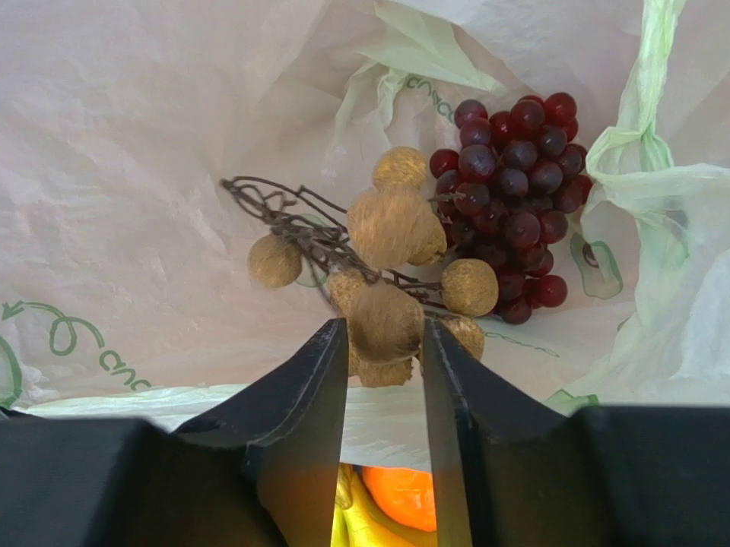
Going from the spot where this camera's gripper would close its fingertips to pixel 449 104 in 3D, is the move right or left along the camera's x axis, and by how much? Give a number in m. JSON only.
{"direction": "right", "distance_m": 0.048}

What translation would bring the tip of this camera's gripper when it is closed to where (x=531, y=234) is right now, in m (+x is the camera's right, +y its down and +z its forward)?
(0.087, -0.038, 0.119)

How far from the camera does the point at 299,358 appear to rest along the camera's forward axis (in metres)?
0.11

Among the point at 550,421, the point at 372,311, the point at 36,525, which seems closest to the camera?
the point at 36,525

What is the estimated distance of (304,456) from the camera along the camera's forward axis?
0.07 m

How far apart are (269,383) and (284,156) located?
21.9cm

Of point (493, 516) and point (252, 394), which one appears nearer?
point (493, 516)

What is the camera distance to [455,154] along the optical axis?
0.29 metres

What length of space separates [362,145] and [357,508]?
22.9cm

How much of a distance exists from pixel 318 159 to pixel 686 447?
0.946 feet

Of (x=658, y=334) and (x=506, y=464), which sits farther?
(x=658, y=334)

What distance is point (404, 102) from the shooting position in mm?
307

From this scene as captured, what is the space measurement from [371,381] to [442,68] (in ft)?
0.70

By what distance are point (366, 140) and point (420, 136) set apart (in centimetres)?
3.4

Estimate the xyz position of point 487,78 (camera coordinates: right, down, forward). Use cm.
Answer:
(7.5, -11.9, 29.5)

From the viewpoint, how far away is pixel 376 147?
0.30 meters

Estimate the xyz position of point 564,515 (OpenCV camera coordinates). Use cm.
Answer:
(1.5, 1.8, 3.6)

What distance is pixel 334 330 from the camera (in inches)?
5.04

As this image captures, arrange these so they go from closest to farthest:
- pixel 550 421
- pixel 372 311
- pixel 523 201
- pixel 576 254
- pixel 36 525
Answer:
1. pixel 36 525
2. pixel 550 421
3. pixel 372 311
4. pixel 523 201
5. pixel 576 254

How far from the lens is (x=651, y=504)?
0.03 metres

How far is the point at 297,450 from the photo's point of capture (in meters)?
0.07

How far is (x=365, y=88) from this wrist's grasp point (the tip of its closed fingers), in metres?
0.20

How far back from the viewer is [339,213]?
0.30m

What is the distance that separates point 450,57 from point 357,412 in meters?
0.22

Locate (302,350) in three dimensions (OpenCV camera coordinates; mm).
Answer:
(-14, 18, 113)

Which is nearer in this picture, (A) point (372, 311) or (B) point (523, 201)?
(A) point (372, 311)

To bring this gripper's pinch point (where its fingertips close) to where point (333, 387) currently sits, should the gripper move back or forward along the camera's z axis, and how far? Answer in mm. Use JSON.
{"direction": "back", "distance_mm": 40}
